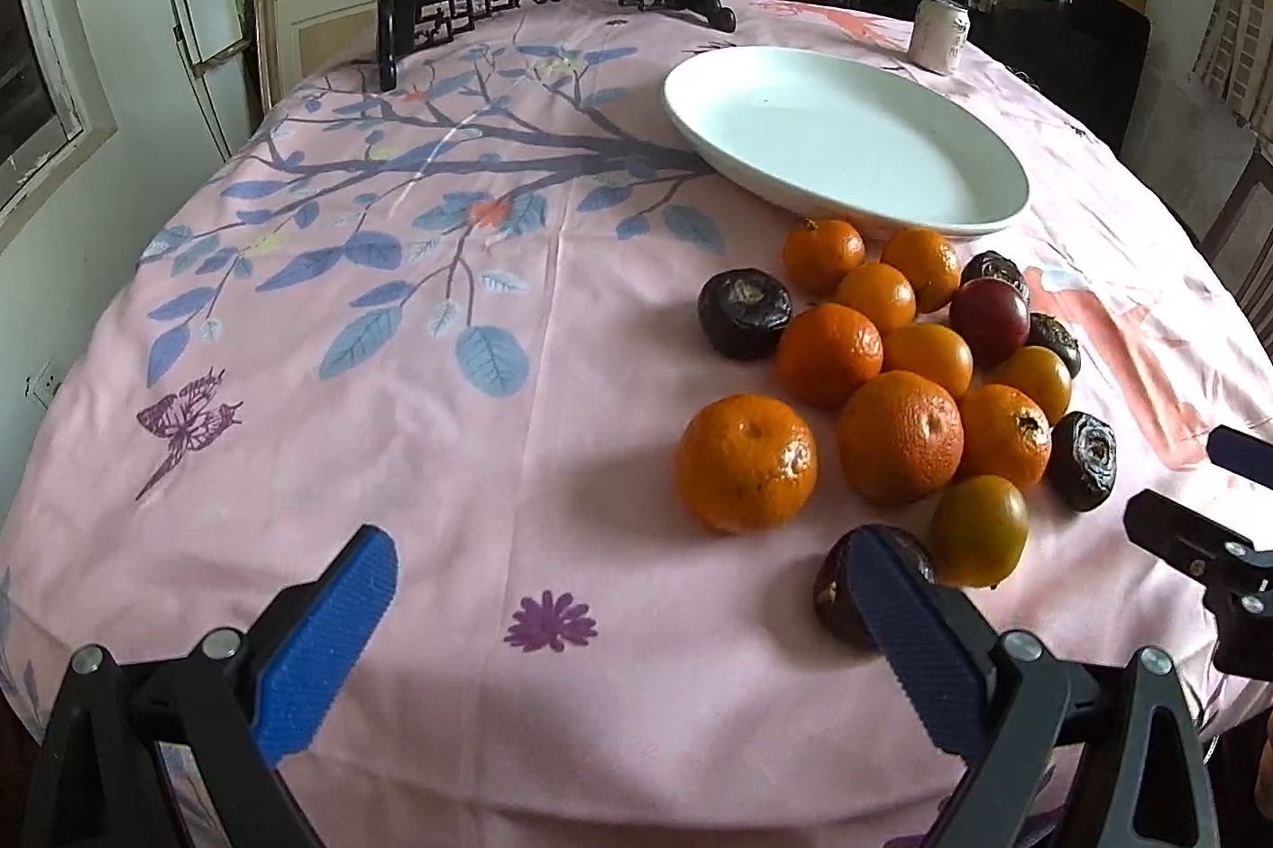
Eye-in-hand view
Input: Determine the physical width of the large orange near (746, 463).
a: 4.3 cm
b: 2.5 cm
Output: a
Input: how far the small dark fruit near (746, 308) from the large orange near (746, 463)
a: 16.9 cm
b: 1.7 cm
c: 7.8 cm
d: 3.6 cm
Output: c
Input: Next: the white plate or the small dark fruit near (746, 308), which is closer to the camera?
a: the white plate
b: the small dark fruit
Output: b
